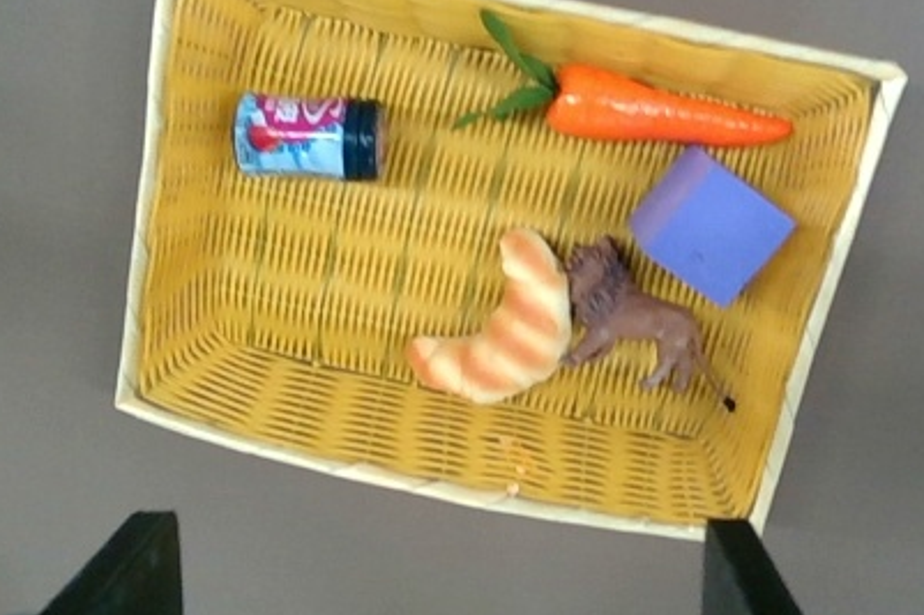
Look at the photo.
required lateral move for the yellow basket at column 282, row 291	Left.
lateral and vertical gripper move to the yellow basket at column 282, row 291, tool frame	Left: 12.9cm, down: 3.6cm.
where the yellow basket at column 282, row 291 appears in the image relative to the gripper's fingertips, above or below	Above.
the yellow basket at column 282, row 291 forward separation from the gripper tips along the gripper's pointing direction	39.9cm.
